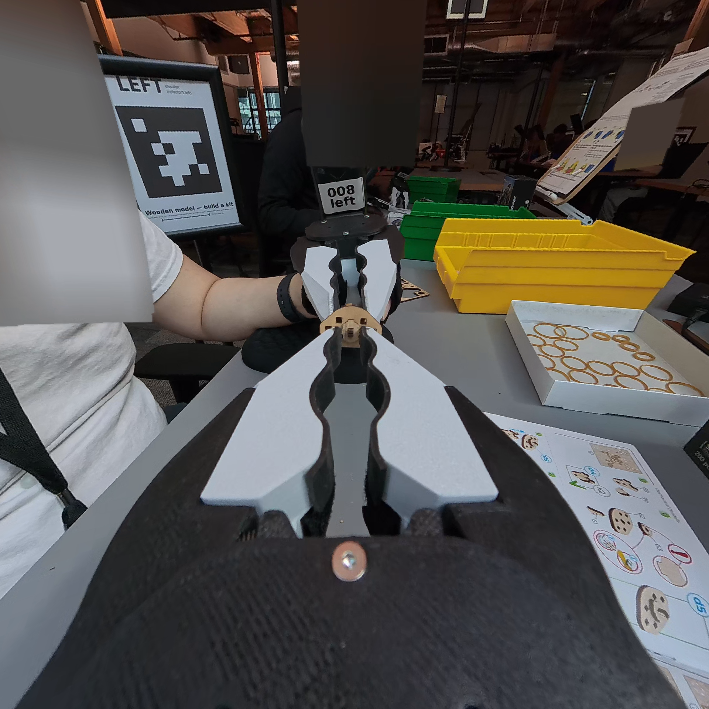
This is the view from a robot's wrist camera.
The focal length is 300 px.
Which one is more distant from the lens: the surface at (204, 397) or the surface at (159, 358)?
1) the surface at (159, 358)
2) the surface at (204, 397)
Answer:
1) the surface at (159, 358)
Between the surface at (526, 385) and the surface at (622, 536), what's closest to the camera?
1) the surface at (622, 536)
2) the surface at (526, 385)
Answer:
1) the surface at (622, 536)
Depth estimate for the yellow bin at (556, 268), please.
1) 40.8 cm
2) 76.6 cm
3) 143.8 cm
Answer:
1) 40.8 cm
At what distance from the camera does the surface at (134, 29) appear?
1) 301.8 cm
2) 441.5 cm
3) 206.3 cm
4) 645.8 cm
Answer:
2) 441.5 cm
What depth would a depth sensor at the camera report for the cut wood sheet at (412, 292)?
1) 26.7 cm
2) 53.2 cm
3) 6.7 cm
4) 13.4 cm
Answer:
2) 53.2 cm
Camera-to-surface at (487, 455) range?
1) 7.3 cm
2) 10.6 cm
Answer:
1) 7.3 cm
